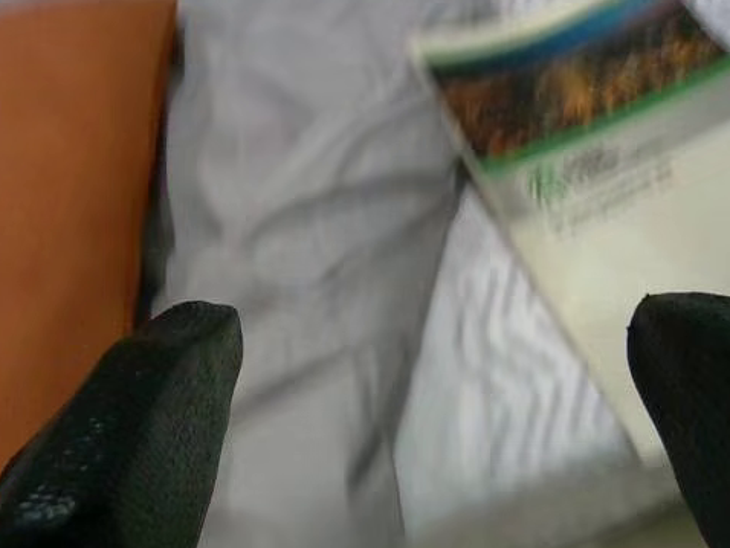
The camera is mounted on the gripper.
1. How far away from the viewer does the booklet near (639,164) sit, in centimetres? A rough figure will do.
36 centimetres
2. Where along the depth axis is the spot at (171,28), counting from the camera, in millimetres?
462 millimetres
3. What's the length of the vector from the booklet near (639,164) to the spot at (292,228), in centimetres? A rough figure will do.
21 centimetres
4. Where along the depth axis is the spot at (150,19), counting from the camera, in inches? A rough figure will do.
17 inches
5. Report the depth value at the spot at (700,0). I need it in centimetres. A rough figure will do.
41 centimetres
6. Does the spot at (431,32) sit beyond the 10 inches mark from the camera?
yes
